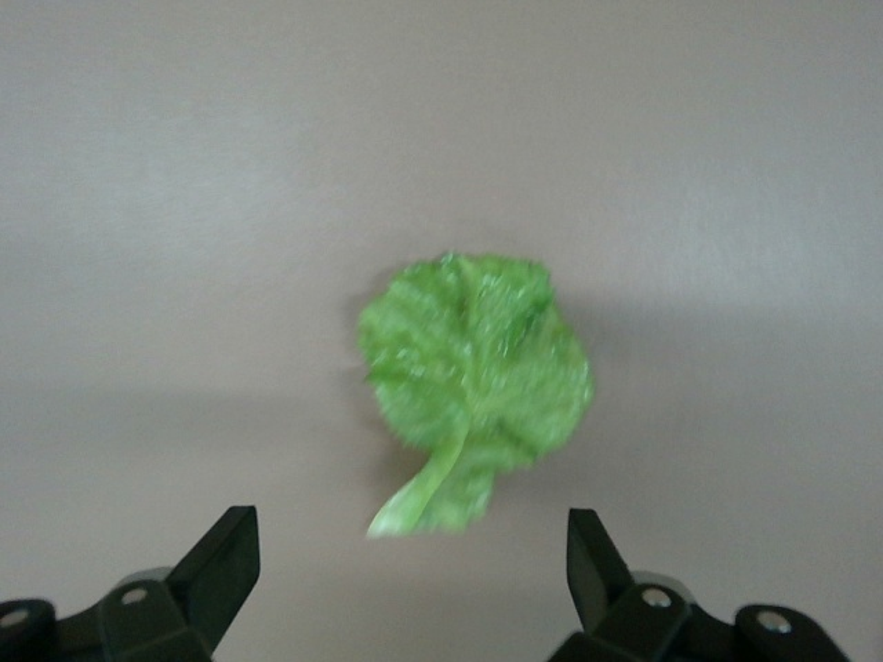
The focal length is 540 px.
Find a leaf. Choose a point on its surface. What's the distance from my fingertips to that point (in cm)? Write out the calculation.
Where the fingertips would meet: at (412, 539), depth ≈ 16.4 cm
Leaf: at (479, 375), depth ≈ 28.2 cm
Ahead = object depth - fingertip depth = 28.2 - 16.4 = 11.8 cm
Right of the fingertips ≈ 2.8 cm
Down from the fingertips ≈ -4.2 cm
Straight-line distance = sqrt(ahead^2 + right^2 + down^2) = sqrt(11.8^2 + 2.8^2 + (-4.2)^2) = 12.8 cm
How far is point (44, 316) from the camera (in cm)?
26.9
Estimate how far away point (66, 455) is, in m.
0.28
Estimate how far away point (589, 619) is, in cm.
12.5
